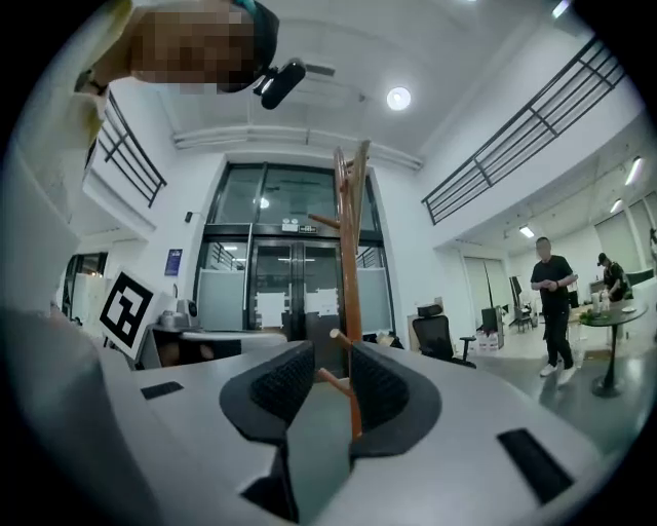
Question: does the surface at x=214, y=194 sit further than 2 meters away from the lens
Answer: yep

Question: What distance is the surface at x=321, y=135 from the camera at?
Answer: around 3.16 meters

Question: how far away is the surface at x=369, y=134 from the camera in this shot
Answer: around 3.55 meters

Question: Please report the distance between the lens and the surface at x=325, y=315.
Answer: around 2.81 meters

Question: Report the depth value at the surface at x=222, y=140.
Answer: around 2.78 meters

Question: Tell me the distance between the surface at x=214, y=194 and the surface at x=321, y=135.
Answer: around 2.86 meters

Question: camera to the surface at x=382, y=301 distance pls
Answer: around 3.21 meters

